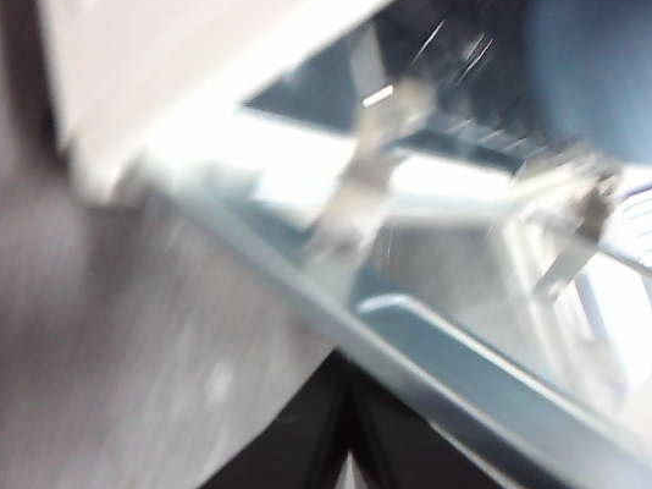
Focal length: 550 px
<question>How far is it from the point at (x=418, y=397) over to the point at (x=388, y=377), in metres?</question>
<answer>0.007</answer>
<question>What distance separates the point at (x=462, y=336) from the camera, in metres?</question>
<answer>0.114</answer>
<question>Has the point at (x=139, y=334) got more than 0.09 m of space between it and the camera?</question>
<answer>Yes.</answer>
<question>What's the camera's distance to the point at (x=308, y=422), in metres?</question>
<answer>0.089</answer>
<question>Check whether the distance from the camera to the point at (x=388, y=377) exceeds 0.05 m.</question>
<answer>Yes.</answer>
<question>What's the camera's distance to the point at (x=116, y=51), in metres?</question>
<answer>0.131</answer>
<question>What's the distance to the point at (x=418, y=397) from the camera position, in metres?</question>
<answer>0.096</answer>
